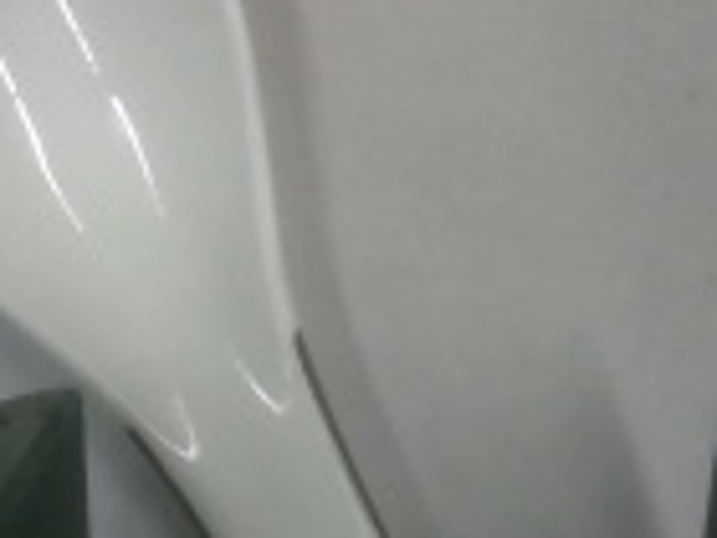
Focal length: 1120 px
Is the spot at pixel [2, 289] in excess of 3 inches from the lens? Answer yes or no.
yes
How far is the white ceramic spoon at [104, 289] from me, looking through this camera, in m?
0.107 metres
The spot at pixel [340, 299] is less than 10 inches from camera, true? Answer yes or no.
yes
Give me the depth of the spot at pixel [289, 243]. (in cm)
12.1 centimetres
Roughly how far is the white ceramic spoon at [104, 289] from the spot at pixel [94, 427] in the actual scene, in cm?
1.8 centimetres
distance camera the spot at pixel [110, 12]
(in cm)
10.9 centimetres
